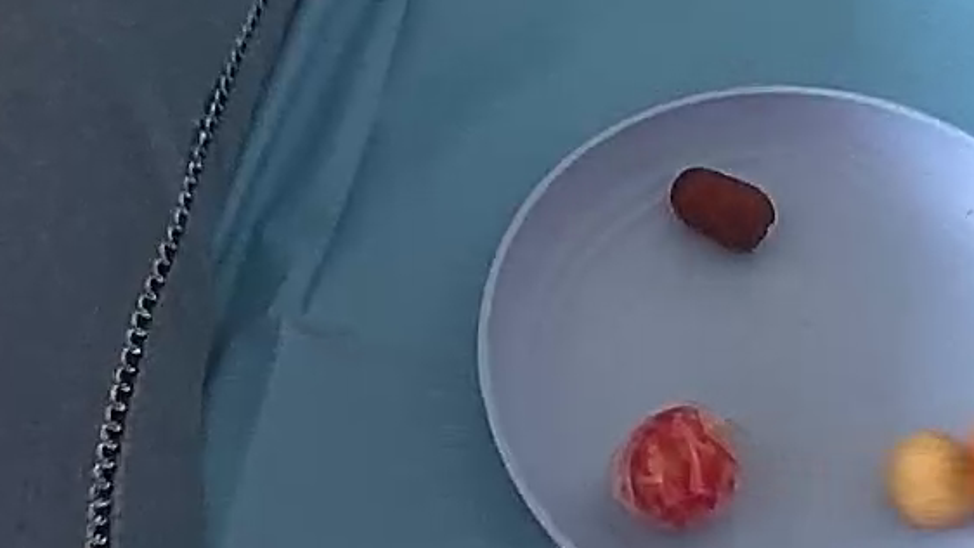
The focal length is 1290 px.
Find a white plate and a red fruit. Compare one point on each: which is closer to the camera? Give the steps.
White plate: at (921, 285), depth ≈ 38.9 cm
Red fruit: at (680, 465), depth ≈ 33.6 cm
Compare the depths: 33.6 < 38.9
Closer: red fruit
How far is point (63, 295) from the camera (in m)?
0.30
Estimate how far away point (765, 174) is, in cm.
40.5
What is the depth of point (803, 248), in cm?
39.6
